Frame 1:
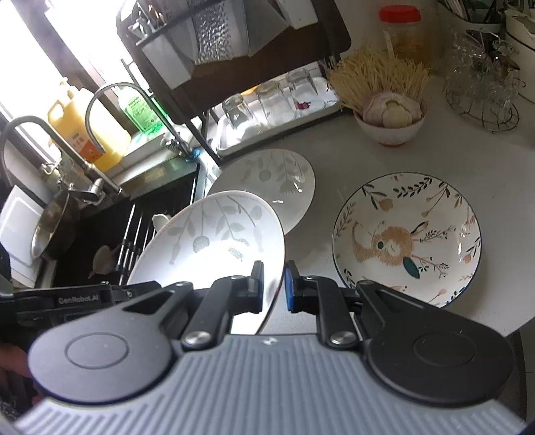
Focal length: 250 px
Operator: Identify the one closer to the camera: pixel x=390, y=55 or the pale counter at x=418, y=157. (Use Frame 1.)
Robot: the pale counter at x=418, y=157
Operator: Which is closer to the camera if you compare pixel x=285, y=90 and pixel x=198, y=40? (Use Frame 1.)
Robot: pixel x=198, y=40
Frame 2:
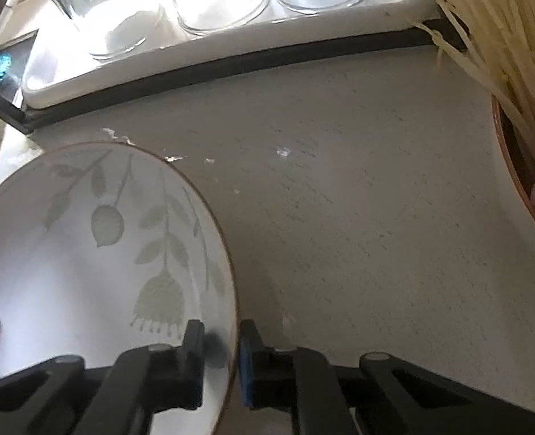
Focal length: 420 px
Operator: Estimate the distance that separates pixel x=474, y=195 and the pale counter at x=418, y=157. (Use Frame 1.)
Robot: 10.7 cm
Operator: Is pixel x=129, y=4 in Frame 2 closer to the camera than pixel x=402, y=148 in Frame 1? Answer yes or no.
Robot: yes
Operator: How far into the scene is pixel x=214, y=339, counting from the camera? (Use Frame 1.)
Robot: 5.5 cm
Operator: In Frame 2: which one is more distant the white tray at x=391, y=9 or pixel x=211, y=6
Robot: pixel x=211, y=6
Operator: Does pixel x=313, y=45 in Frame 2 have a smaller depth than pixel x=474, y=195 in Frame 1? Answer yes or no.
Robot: yes
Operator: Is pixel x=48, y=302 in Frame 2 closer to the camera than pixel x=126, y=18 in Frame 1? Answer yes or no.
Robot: yes
